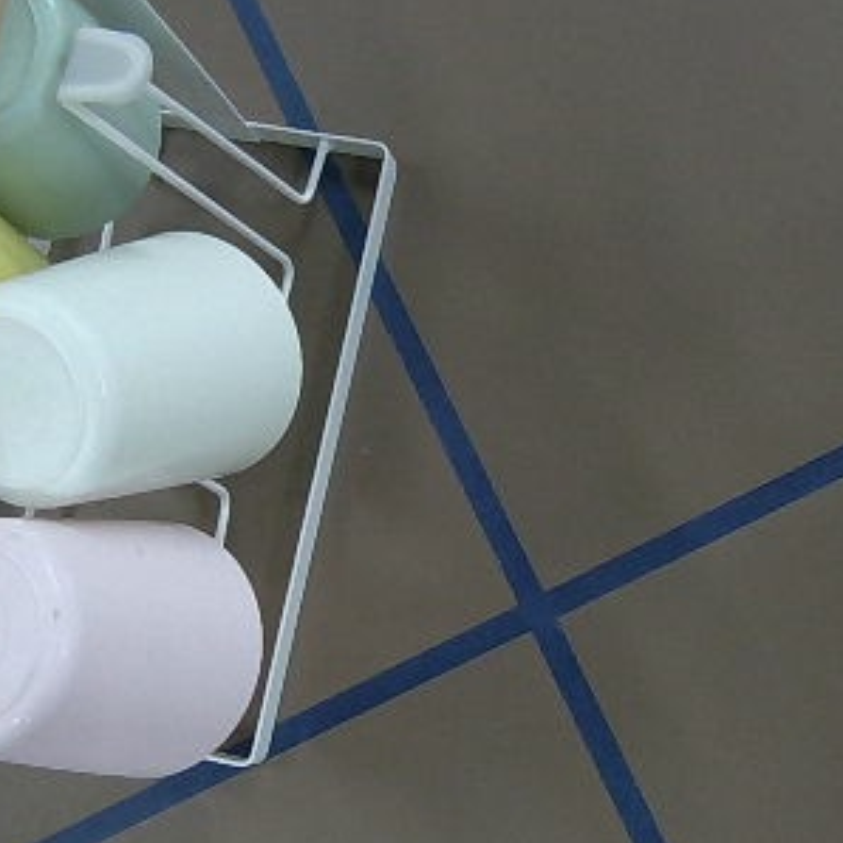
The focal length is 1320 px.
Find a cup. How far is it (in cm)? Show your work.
Location: (72, 646)
Endpoints: (68, 768), (75, 522)
Size in the image = √((75 − 68)² + (768 − 522)²) = 246 px
Actual size ≈ 6.3 cm
Depth = focal length × actual size / size in the image = 1320 × 6.3 / 246 = 33.8 cm
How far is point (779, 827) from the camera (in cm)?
43.0
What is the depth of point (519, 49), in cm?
48.5
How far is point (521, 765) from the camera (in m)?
0.448
